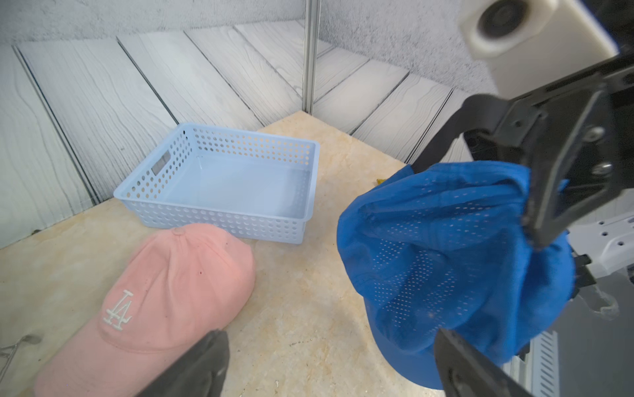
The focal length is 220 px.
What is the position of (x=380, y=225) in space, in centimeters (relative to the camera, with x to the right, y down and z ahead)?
(4.1, 1.0, 16.2)

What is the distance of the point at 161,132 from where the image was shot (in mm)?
495

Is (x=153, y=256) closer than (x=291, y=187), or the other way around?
(x=153, y=256)

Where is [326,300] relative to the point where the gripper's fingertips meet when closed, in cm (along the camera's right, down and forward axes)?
(0.3, 9.5, 28.8)

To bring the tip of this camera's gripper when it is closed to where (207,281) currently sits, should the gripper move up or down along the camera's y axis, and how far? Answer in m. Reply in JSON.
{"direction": "down", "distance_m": 0.040}

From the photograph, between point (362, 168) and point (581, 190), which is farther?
point (362, 168)

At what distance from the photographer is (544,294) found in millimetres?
113

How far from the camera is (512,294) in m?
0.12

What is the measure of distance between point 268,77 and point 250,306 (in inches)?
23.72

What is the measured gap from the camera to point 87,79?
378mm

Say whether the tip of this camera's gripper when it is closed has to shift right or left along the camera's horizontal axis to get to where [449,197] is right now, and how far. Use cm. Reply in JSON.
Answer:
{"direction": "right", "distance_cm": 7.2}

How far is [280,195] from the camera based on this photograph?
0.52 metres

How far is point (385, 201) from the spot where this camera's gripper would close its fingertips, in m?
0.09

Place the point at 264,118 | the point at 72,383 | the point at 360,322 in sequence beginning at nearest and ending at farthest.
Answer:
the point at 72,383
the point at 360,322
the point at 264,118

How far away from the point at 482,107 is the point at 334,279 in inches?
13.20

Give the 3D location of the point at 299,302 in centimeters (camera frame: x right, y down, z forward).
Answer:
(-4.2, 14.5, 37.5)

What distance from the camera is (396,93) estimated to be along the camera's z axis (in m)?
0.66

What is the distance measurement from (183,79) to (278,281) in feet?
1.52

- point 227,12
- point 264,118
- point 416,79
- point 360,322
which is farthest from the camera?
point 264,118

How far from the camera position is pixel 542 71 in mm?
138

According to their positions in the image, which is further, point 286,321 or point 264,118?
point 264,118

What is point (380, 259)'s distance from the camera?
171 millimetres

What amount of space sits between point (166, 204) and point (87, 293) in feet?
0.53

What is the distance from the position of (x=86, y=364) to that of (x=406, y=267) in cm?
36.2

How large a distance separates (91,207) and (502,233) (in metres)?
0.65

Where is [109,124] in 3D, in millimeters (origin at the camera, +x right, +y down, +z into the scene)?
(-408, -152, 421)

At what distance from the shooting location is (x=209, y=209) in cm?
37.1
